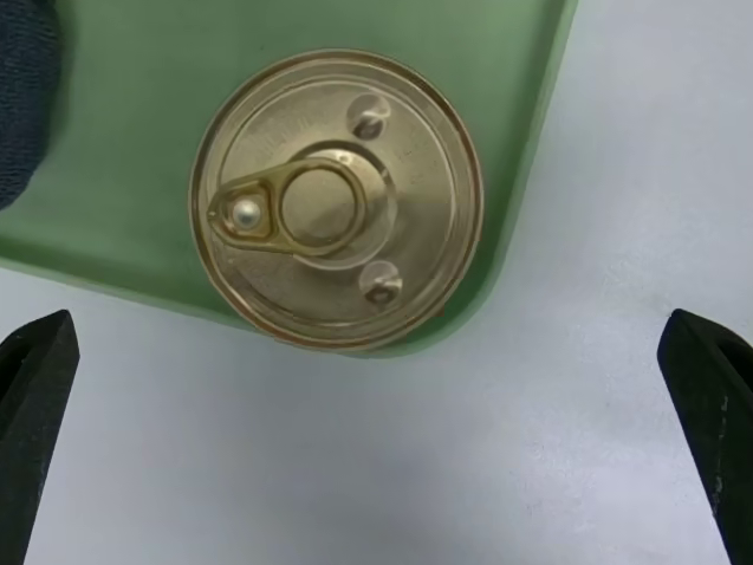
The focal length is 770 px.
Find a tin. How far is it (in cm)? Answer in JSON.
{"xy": [364, 322], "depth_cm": 18.2}
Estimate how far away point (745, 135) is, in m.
0.192
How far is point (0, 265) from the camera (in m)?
0.233
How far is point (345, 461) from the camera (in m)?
0.227
